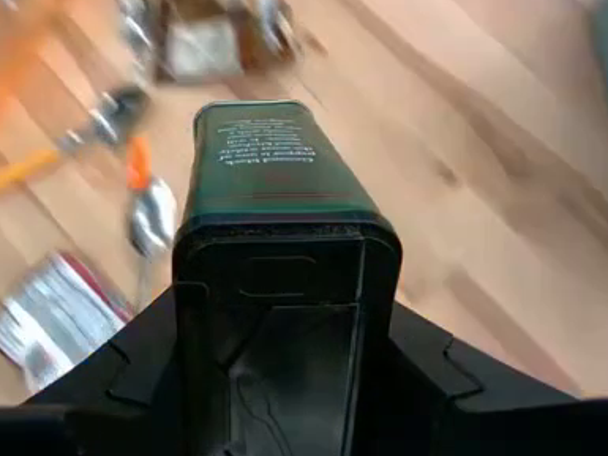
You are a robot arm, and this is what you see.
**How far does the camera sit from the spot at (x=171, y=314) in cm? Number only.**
8.3

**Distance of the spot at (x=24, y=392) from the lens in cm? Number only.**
42.7

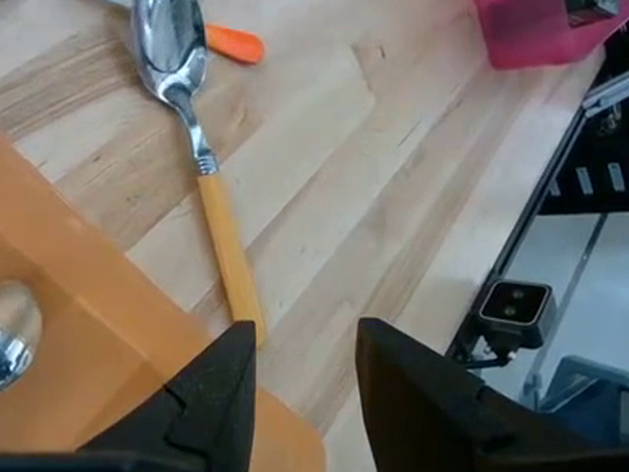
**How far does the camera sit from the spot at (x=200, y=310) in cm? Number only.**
25.8

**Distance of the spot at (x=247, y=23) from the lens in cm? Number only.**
28.5

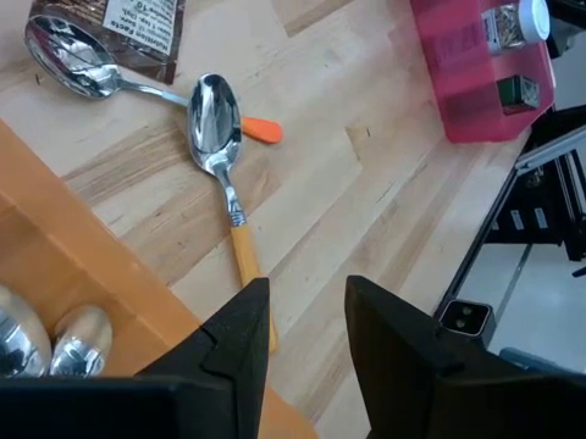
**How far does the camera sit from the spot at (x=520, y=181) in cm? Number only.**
73.6

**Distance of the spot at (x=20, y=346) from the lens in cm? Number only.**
17.2

